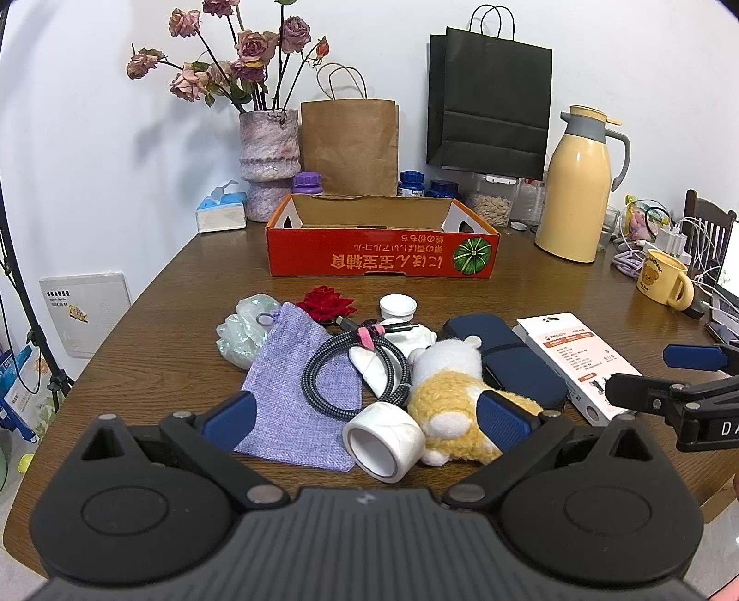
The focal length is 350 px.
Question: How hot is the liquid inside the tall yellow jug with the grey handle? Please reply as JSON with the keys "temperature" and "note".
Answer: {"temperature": null, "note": "The photo can't show how hot the contents are, or whether there is any liquid inside."}

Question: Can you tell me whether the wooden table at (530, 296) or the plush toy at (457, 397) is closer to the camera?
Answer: the plush toy

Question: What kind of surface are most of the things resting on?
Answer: A dark brown wooden table

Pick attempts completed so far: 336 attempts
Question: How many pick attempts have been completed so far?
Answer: So far, 336 pick attempts have been completed.

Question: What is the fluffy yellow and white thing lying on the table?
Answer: It is a soft plush toy.

